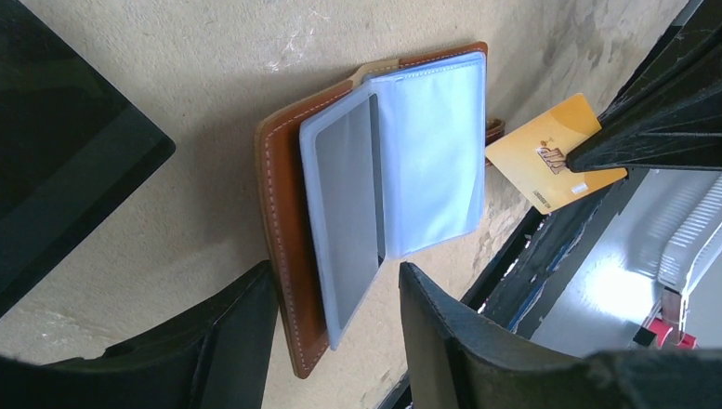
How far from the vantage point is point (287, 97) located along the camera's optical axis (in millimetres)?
157

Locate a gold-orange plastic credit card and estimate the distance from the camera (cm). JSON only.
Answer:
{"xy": [553, 153], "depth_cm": 22.5}

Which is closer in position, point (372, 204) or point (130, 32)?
point (130, 32)

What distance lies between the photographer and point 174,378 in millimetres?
60

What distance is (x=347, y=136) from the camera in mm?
152

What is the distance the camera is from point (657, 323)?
755mm

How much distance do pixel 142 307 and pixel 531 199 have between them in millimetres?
214

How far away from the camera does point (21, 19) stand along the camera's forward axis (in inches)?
3.69

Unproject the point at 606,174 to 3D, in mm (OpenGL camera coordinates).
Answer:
(141, 17, -228)

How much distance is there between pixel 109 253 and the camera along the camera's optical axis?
0.445 ft

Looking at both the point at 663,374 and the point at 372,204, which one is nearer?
the point at 663,374

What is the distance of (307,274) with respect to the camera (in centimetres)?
14.1

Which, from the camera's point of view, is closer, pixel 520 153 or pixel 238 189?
pixel 238 189

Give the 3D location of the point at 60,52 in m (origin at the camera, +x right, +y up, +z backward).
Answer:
(-0.076, 0.039, -0.100)

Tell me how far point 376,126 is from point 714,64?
0.491 ft

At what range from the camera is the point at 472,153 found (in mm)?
207

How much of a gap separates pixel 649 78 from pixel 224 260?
0.220 metres
